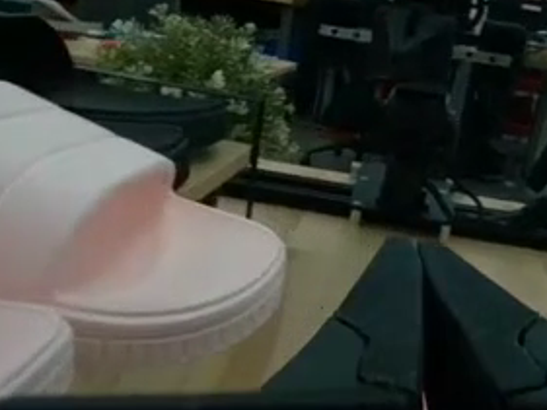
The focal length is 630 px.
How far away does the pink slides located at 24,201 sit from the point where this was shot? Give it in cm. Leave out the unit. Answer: 18.7
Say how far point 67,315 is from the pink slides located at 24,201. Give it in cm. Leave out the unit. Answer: 3.5
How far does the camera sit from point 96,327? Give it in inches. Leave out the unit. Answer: 7.0
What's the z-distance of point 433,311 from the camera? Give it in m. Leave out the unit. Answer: 0.084
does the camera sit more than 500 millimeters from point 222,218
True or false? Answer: False
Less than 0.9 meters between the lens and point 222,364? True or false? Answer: True
